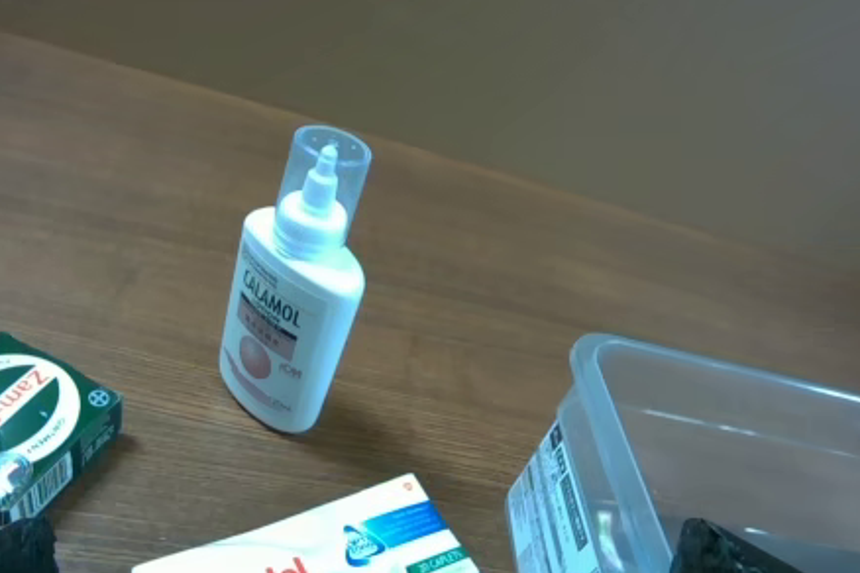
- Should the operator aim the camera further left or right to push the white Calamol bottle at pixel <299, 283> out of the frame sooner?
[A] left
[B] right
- [B]
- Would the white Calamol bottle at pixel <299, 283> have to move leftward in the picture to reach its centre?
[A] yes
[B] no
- [B]
